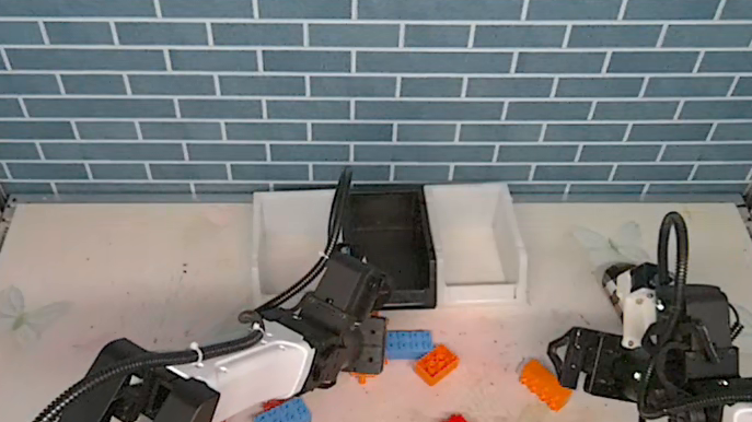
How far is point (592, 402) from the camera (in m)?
1.013
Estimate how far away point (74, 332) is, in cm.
108.7
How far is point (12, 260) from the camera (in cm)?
116.3
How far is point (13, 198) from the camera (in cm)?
126.7
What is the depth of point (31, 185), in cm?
125.7
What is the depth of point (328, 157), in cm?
121.5
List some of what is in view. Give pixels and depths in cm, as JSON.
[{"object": "orange lego near bins", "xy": [435, 366], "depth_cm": 103.0}]
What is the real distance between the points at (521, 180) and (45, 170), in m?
0.733
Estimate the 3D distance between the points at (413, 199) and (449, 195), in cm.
5.2
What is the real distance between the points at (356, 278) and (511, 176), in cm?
53.2
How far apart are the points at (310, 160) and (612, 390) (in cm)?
58.2
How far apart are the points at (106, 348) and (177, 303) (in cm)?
52.8
